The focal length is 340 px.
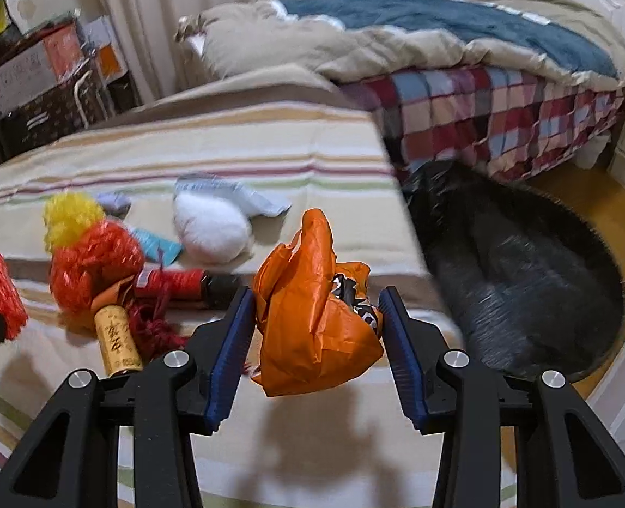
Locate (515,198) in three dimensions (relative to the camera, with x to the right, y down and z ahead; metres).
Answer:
(0.255, -0.064, 0.364)

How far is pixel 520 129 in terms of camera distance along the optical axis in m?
0.704

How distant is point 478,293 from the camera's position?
37.7 cm

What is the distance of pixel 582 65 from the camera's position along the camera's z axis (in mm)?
655

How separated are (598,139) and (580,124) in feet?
1.430

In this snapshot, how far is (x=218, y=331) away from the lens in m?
0.094

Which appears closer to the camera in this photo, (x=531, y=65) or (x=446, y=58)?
(x=446, y=58)

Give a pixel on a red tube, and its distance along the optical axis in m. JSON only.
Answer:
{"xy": [176, 283], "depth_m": 0.189}

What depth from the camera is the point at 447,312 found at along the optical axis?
19.2cm

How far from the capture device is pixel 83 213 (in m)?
0.202

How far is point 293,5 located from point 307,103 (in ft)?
3.027

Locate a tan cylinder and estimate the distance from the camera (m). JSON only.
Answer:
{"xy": [116, 340], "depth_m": 0.162}

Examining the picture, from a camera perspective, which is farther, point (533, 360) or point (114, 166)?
point (114, 166)

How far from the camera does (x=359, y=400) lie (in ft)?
0.505

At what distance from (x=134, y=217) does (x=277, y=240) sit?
0.466ft

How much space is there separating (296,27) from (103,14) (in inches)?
62.24

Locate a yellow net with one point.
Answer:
[70,215]

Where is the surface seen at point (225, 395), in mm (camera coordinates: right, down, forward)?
(-22, 37, 79)

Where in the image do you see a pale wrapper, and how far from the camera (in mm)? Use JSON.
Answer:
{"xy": [231, 191], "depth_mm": 233}

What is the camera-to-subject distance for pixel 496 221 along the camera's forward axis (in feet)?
1.251

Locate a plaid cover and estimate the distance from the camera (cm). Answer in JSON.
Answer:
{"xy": [481, 117], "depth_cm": 61.8}

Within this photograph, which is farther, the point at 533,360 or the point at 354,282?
the point at 533,360

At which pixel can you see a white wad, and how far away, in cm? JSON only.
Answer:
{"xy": [212, 229], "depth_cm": 20.9}
